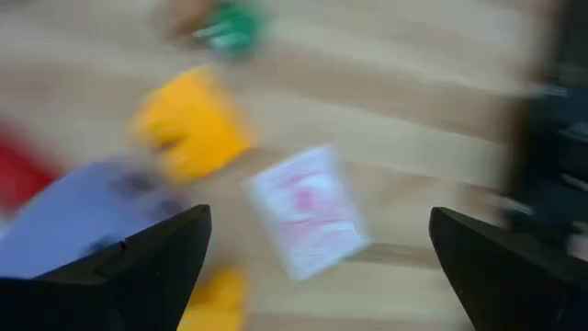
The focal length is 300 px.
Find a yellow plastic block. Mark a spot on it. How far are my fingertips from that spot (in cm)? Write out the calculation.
Where the fingertips would meet: at (323, 218), depth ~ 10.9 cm
Yellow plastic block: at (186, 122), depth ~ 19.4 cm
Ahead = object depth - fingertip depth = 19.4 - 10.9 = 8.5 cm
Right of the fingertips ~ -8.1 cm
Down from the fingertips ~ -4.8 cm
Distance = sqrt(ahead**2 + right**2 + down**2) = sqrt(8.5**2 + (-8.1)**2 + (-4.8)**2) = 12.7 cm
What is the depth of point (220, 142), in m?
0.200
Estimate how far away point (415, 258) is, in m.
0.280
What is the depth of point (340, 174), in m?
0.254
